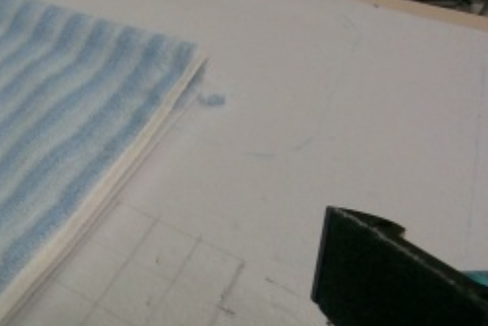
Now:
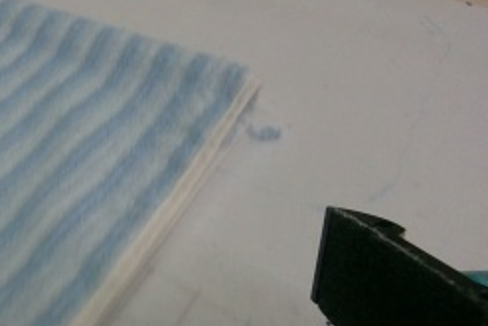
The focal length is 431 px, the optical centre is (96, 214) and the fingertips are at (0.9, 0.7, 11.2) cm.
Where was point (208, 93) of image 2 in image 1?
[164, 66]
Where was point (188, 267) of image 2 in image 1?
[150, 198]
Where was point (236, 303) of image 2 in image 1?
[189, 223]
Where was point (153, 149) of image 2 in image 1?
[118, 109]
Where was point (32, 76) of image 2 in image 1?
[11, 53]
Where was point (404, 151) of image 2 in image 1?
[323, 113]
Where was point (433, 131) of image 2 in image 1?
[347, 99]
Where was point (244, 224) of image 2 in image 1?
[195, 166]
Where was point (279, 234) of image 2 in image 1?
[224, 174]
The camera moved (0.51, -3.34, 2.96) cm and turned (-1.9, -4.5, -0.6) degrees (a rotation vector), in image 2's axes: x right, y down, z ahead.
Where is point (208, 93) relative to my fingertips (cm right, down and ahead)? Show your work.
Match in image 1: (164, 66)
Lens distortion: small
With the camera's turn undone = (164, 66) rotated by (1.9, 4.5, 0.6) degrees = (202, 48)
Disparity in y = 48 − 93 = -45 px
Pixels from centre = 48 − 214 = -166 px
Depth = (focal length × move down − pixels from centre × move ahead) / disparity = (431 × (-3.34) − (-166) × 2.96) / (-45) = (-1439.54 − (-491.36)) / (-45) = -948.18 / (-45) = 21.1 cm
Right of the camera = (x − centre x) × depth / focal length = (208 − 96) × 21.1 / 431 = 5.5 cm
Down from the camera = (y − centre y) × depth / focal length = (93 − 214) × 21.1 / 431 = -5.9 cm
Offset = (right, down, depth) − fingertips = (5.5, -5.9, 21.1) − (0.9, 0.7, 11.2) = (4.6, -6.6, 9.9) cm
Between the fingers? no
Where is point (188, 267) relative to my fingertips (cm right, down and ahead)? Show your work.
Match in image 1: (150, 198)
Lens distortion: small
With the camera's turn undone = (150, 198) rotated by (1.9, 4.5, 0.6) degrees = (185, 184)
Disparity in y = 184 − 267 = -83 px
Pixels from centre = 184 − 214 = -30 px
Depth = (focal length × move down − pixels from centre × move ahead) / disparity = (431 × (-3.34) − (-30) × 2.96) / (-83) = (-1439.54 − (-88.8)) / (-83) = -1350.74 / (-83) = 16.3 cm
Right of the camera = (x − centre x) × depth / focal length = (188 − 96) × 16.3 / 431 = 3.5 cm
Down from the camera = (y − centre y) × depth / focal length = (267 − 214) × 16.3 / 431 = 2.0 cm
Offset = (right, down, depth) − fingertips = (3.5, 2.0, 16.3) − (0.9, 0.7, 11.2) = (2.6, 1.3, 5.1) cm
Between the fingers? no
